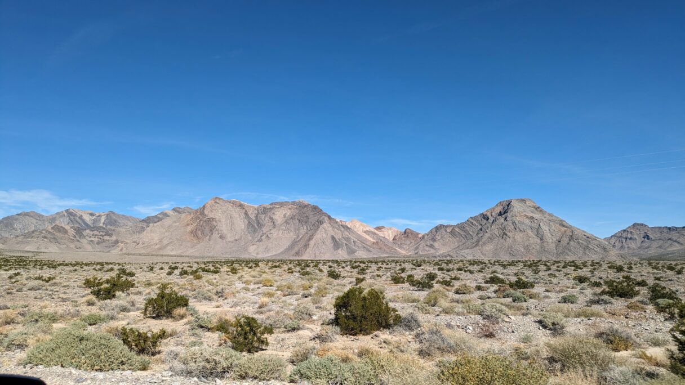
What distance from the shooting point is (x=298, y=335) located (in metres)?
11.8

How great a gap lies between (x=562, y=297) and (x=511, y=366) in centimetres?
1420

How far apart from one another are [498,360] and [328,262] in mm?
64984

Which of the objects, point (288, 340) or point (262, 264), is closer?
point (288, 340)

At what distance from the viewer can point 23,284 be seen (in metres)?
24.9

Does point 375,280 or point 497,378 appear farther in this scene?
point 375,280

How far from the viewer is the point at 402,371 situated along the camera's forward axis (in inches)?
266

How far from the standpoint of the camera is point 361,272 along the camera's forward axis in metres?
40.3

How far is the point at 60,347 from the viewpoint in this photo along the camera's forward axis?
811 centimetres

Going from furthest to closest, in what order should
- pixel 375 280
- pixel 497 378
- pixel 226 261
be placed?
pixel 226 261
pixel 375 280
pixel 497 378

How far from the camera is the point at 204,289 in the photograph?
23.0 meters

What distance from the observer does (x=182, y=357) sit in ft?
26.9

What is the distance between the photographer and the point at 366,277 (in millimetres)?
35906

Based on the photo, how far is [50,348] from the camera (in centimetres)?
809

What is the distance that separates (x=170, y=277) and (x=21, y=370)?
89.9 feet

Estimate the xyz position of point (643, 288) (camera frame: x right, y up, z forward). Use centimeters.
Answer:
(1918, -613, 2309)

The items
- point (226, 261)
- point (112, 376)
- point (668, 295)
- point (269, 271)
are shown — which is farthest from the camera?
point (226, 261)

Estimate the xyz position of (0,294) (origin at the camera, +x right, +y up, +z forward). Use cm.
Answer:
(-1924, -576, 2038)

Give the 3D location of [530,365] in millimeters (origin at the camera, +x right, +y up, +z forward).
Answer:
(3557, -3280, 6852)

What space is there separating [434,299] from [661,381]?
11.8 m

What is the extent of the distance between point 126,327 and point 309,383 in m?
8.61

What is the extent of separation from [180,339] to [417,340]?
707cm

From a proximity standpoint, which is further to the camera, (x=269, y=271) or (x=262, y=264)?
(x=262, y=264)
